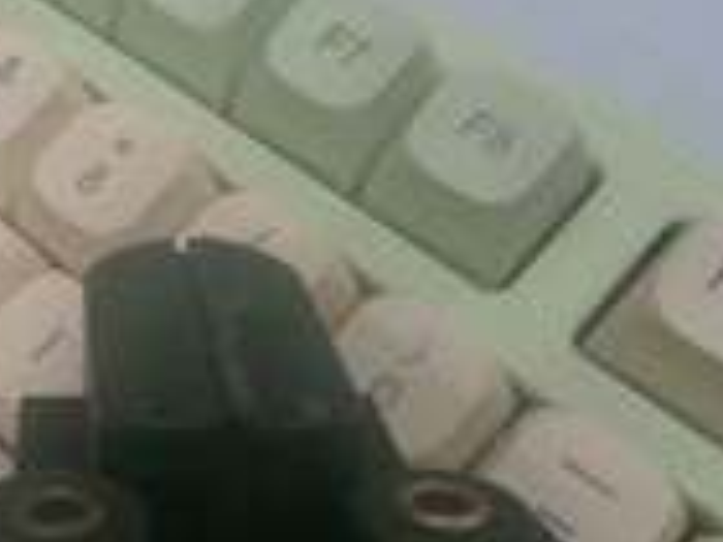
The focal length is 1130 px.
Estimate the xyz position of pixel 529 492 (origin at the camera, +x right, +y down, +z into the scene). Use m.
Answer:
(0.014, 0.020, 0.104)

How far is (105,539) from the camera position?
66 millimetres

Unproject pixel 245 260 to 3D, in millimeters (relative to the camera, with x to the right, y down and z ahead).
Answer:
(-10, -1, 99)

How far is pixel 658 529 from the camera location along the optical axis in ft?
0.338

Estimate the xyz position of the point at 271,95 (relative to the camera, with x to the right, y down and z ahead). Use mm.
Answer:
(-10, -19, 127)

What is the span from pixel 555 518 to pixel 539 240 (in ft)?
0.111

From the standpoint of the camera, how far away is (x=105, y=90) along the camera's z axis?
132 millimetres

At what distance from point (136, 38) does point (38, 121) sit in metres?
0.019

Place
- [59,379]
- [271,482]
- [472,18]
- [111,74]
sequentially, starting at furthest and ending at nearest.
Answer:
1. [472,18]
2. [111,74]
3. [59,379]
4. [271,482]

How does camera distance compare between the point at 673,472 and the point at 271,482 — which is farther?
the point at 673,472

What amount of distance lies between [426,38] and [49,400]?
62mm

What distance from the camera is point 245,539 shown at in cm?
7.6

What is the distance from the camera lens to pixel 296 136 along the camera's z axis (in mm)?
128

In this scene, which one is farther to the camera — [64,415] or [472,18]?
[472,18]

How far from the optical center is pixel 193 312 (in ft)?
0.293

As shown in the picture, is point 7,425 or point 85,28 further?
point 85,28

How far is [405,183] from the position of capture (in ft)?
0.400

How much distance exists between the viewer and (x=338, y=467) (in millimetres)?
77

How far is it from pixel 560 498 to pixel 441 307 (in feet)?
0.084

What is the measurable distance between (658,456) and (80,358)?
56mm

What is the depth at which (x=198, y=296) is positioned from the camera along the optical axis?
0.092 meters

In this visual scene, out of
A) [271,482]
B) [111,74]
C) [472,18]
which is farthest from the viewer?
[472,18]
